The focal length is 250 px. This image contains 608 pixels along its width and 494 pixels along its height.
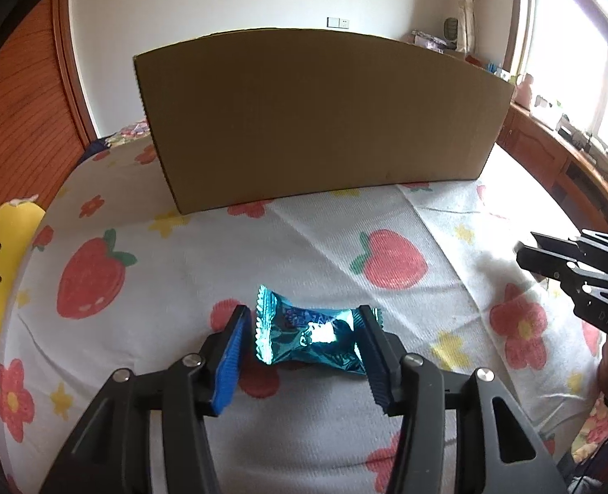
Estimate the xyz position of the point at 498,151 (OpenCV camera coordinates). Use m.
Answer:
(0.321, -0.158, 0.302)

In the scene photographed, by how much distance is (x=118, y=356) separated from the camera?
102mm

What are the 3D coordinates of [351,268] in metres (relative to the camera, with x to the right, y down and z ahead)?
(0.028, 0.013, 0.148)

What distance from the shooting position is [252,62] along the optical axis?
4.08 inches

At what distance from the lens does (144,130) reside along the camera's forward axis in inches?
31.46

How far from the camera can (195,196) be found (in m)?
0.165

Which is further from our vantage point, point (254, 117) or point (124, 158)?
point (124, 158)

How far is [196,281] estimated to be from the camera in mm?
138

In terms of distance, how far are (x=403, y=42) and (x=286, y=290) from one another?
0.541ft

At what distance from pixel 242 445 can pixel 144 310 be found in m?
0.092

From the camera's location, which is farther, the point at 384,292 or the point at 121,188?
the point at 121,188

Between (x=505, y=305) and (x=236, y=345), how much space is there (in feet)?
0.557

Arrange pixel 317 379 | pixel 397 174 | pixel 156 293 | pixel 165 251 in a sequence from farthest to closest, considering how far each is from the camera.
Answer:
pixel 397 174 > pixel 165 251 > pixel 156 293 > pixel 317 379

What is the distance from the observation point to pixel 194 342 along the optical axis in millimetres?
114

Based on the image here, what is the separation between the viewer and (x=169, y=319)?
0.121 metres

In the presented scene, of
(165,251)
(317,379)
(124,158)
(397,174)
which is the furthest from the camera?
(124,158)

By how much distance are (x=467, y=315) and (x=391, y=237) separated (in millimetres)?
74

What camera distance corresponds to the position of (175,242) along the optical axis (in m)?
0.157

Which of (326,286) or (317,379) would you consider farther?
(326,286)

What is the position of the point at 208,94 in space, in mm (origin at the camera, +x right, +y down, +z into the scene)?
(-52, -83, 112)

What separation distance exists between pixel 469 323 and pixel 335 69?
0.548ft

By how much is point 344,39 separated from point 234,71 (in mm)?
63

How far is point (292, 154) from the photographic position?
6.27 inches
